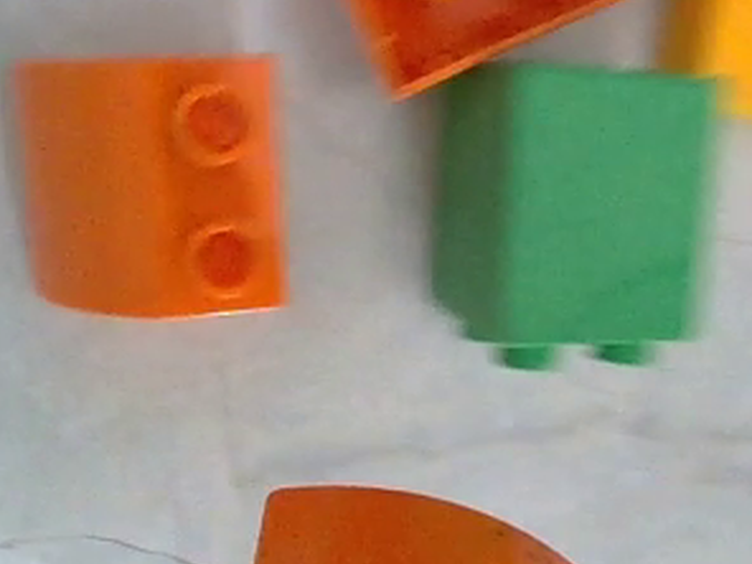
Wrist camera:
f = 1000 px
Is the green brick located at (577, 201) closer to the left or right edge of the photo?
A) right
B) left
A

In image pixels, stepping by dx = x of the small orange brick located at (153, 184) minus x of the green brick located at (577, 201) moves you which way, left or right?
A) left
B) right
A

